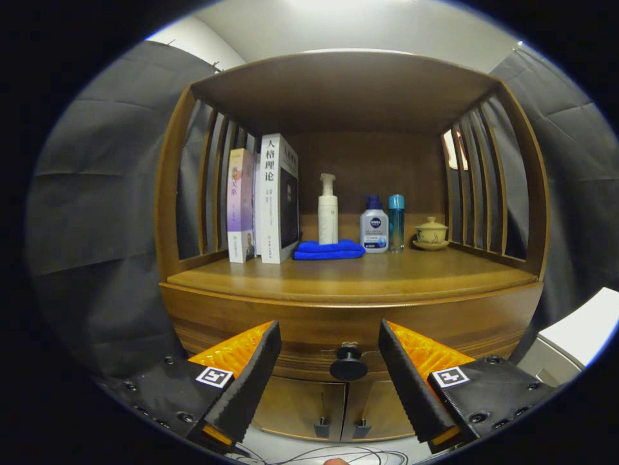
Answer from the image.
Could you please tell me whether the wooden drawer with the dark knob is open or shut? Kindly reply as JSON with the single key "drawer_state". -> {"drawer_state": "shut"}
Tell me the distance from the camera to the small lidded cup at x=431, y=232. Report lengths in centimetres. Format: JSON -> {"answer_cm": 41.0}
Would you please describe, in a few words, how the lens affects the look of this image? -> Fisheye distortion with dark, rounded edges
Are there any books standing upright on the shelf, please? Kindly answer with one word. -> Yes
